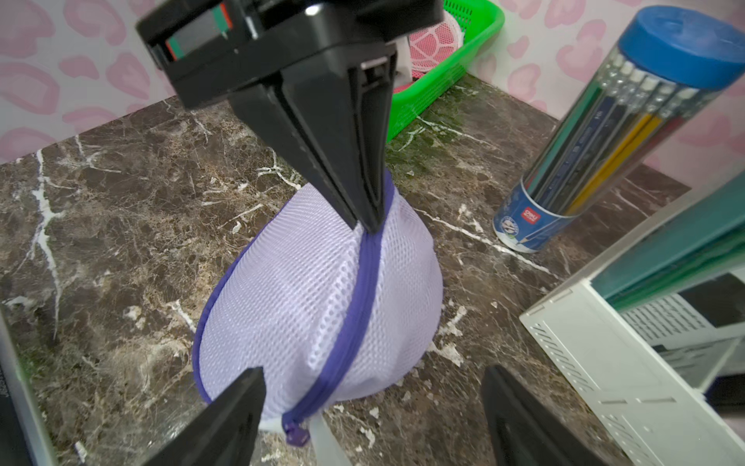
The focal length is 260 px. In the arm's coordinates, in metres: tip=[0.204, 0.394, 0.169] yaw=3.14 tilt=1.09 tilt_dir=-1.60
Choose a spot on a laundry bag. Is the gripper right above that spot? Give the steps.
Laundry bag: pixel (322, 308)
Going straight down, the gripper lands at: (366, 396)
Offset right in the image ~ -0.021 m
Offset up in the image ~ 0.029 m
Image right, in the arm's axes = (cos(yaw), sin(yaw)) = (cos(3.14), sin(3.14)) = (-1.000, 0.002)
Image up, in the arm's axes = (-sin(yaw), cos(yaw)) = (-0.002, -1.000)
Move = offset right * image right + offset up * image up = -0.021 * (-1.000, 0.002) + 0.029 * (-0.002, -1.000) = (0.021, -0.029) m
New position = tip + move = (0.204, 0.394) + (0.021, -0.029) = (0.225, 0.365) m
Distance to move = sqrt(0.021**2 + (-0.029)**2) = 0.036 m
Lined up (within 0.02 m)? 0.036 >= 0.02, so no
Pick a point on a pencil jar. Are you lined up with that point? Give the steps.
Pencil jar: pixel (676, 59)
Going straight down, the gripper lands at: (366, 396)
Offset right in the image ~ 0.172 m
Offset up in the image ~ 0.150 m
Image right, in the arm's axes = (cos(yaw), sin(yaw)) = (cos(3.14), sin(3.14)) = (-1.000, 0.002)
Image up, in the arm's axes = (-sin(yaw), cos(yaw)) = (-0.002, -1.000)
Move = offset right * image right + offset up * image up = 0.172 * (-1.000, 0.002) + 0.150 * (-0.002, -1.000) = (-0.172, -0.150) m
New position = tip + move = (0.204, 0.394) + (-0.172, -0.150) = (0.032, 0.244) m
Distance to move = sqrt((-0.172)**2 + (-0.150)**2) = 0.228 m
Lined up (within 0.02 m)? 0.228 >= 0.02, so no
